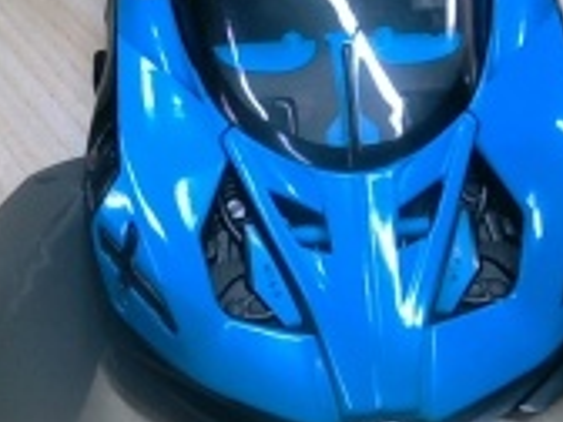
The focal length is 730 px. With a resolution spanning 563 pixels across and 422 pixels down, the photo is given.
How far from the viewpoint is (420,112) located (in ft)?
0.30

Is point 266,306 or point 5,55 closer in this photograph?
point 266,306

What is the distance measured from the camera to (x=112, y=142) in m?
0.08

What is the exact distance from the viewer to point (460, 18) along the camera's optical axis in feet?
0.31

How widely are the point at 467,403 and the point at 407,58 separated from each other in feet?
0.14

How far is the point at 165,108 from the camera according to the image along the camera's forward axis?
9.2cm

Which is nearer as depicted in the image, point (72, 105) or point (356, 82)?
point (356, 82)

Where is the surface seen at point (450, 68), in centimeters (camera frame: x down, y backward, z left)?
(-1.9, -9.4, -2.2)

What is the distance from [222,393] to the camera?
0.09 meters

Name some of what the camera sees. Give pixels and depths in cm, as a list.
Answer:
- blue toy car (340, 95): 9.3 cm

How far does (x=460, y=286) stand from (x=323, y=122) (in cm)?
2.6

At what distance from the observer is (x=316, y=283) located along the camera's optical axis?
0.09 metres

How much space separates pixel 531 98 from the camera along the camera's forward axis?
9.0cm

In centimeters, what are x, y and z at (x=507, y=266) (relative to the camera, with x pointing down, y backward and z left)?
(0.7, -8.7, -2.7)

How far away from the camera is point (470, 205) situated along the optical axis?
3.52 inches

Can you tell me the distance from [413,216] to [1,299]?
4.7cm

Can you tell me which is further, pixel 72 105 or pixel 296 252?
pixel 72 105

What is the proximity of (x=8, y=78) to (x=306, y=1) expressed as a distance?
0.06m
